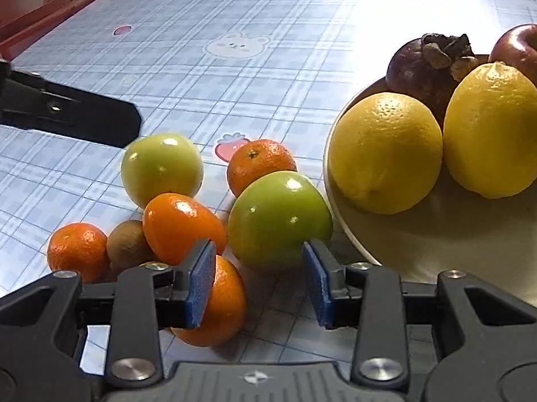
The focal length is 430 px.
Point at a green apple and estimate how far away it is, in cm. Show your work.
Position in the image: (279, 211)
Edges: (235, 255), (317, 190)
Size in the image = sqrt((317 - 235)^2 + (255 - 190)^2) = 105 px
True size: about 4.2 cm
Distance from the camera = focal length * true size / size in the image = 430 * 4.2 / 105 = 17.2 cm
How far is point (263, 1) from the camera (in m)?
0.469
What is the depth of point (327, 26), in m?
0.387
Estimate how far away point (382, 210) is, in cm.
16.9
